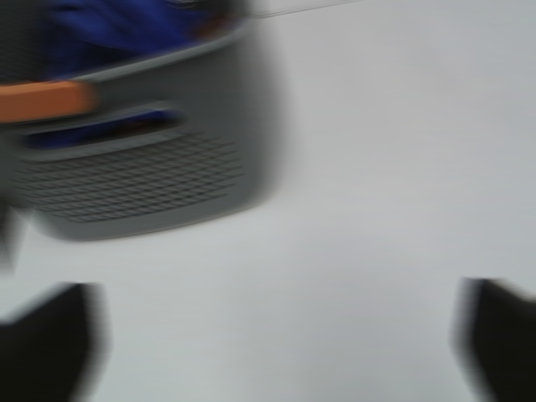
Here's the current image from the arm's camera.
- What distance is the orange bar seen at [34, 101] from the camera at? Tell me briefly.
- The orange bar seen at [34, 101] sits about 12.1 inches away.
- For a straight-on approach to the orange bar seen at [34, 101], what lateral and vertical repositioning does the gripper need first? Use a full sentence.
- Move the gripper 6.2 inches to the left and 0.7 inches up.
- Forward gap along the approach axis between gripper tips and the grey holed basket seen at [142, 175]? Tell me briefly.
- Still 10.5 inches.
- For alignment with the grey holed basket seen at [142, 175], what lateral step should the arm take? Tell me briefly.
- Maybe 4.4 inches to the left.
